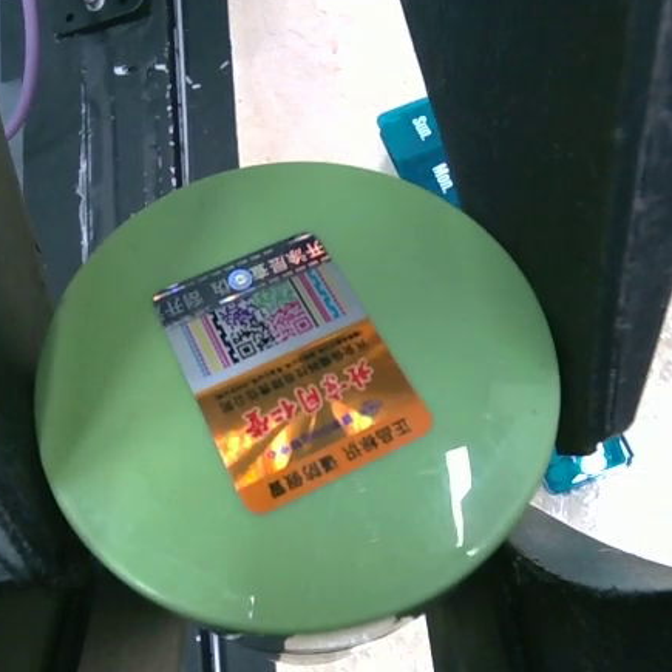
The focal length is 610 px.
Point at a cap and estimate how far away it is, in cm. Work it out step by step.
Pixel: (456, 348)
Edge pixels: (37, 422), (558, 375)
Apparent span = sqrt((558 - 37)^2 + (422 - 375)^2) = 523 px
Real span: about 4.9 cm
Distance = focal length * real span / apparent span = 610 * 4.9 / 523 = 5.7 cm
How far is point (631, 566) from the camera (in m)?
0.071
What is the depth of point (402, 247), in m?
0.063
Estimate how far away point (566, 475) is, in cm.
26.4
